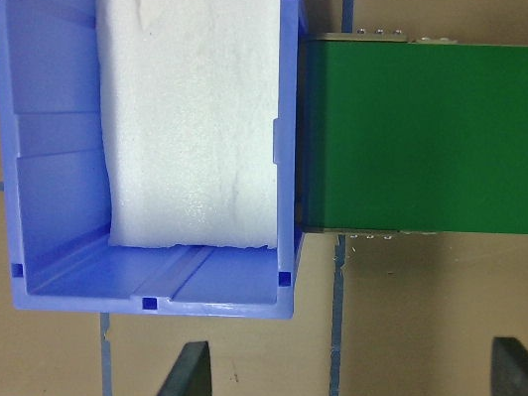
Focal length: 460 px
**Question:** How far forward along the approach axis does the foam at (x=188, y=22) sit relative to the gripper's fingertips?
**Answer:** It's 252mm.

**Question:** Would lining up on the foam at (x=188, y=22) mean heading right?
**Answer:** No

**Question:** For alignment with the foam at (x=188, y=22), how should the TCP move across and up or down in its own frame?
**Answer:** Move 118mm to the left and 172mm up.

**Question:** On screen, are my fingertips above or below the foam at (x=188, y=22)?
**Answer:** In the photo, the fingertips are below the foam at (x=188, y=22).

